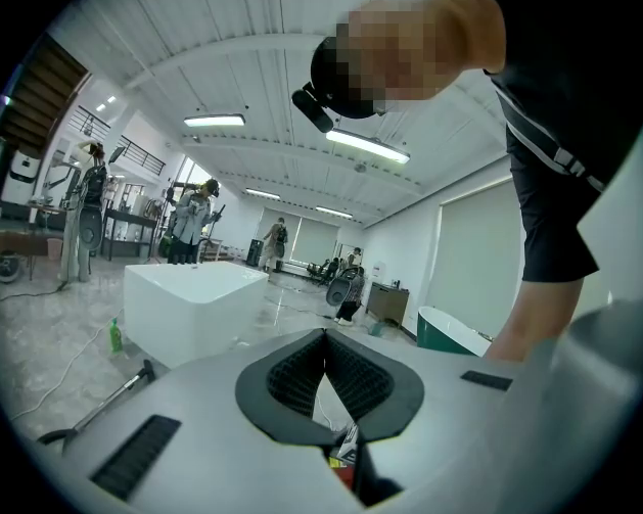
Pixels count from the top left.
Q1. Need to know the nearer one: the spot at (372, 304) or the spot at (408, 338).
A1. spot at (408, 338)

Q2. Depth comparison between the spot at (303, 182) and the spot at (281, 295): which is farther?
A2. spot at (303, 182)

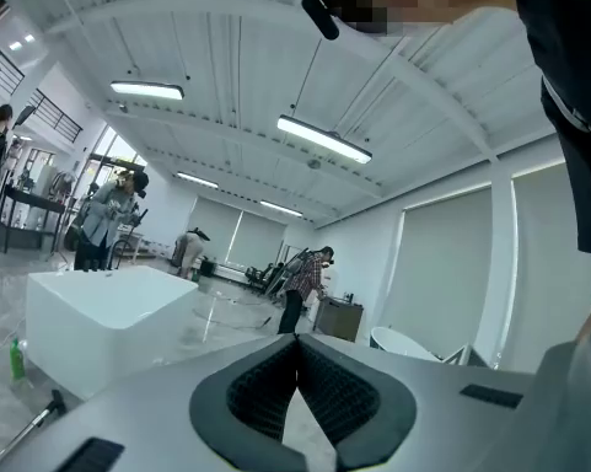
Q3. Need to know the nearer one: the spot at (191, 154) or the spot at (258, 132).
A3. spot at (258, 132)

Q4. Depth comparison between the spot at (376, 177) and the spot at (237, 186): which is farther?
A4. spot at (237, 186)

